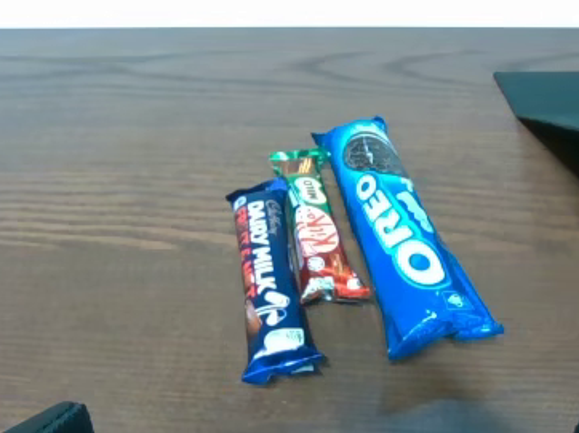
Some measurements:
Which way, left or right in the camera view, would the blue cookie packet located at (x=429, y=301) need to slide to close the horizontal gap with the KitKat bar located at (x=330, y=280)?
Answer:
left
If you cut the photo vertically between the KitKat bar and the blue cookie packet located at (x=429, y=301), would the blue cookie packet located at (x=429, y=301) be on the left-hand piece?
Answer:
no
